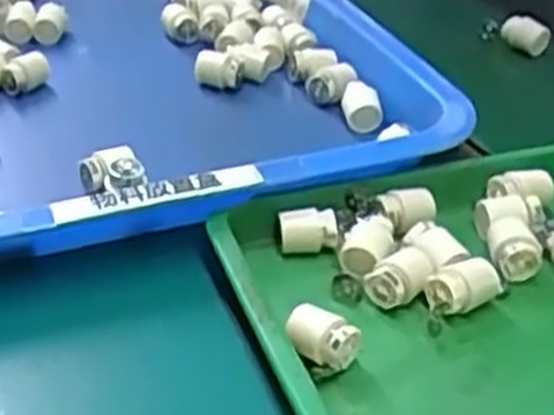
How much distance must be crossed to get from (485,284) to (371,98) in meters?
0.162

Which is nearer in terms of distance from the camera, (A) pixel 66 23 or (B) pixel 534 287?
(B) pixel 534 287

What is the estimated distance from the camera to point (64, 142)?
56.7 cm

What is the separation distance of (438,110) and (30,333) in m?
0.248

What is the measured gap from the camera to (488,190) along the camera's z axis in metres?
0.484

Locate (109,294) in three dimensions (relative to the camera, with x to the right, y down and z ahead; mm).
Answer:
(-78, 40, 420)

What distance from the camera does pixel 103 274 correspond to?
1.413 feet

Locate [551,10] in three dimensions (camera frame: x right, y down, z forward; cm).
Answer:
(37.2, -27.1, 133.9)

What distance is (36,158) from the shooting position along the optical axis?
56.4 cm

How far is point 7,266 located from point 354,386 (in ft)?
0.570

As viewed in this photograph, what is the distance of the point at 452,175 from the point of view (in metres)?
0.484

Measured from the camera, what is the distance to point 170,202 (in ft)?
1.388

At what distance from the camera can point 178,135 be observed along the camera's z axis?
58.2cm

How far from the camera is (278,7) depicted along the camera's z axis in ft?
2.119

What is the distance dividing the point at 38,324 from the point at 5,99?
18.9 cm

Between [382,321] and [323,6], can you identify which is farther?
[323,6]

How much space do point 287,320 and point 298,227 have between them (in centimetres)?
6.7

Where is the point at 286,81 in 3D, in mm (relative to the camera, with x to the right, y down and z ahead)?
(5, -79, 584)

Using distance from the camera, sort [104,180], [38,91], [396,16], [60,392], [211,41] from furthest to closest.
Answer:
[396,16]
[211,41]
[38,91]
[104,180]
[60,392]

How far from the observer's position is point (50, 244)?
1.384ft

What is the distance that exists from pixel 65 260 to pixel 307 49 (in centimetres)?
22.7

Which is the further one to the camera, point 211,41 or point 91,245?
point 211,41

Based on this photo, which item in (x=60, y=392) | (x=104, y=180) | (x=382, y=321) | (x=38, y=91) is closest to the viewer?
(x=60, y=392)
